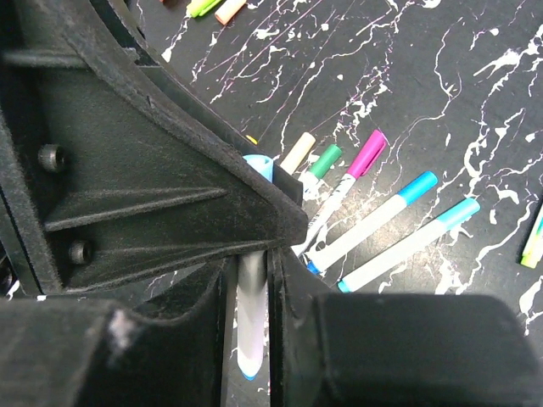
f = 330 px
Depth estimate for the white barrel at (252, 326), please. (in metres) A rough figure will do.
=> Approximately 0.14 metres
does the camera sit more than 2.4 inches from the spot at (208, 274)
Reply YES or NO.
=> YES
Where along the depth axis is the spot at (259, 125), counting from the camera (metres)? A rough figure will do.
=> Approximately 0.29 metres
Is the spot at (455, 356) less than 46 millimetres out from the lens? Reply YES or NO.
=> YES
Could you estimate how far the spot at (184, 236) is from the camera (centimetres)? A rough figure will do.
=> Approximately 11 centimetres
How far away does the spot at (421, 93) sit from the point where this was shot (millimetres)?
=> Approximately 272 millimetres
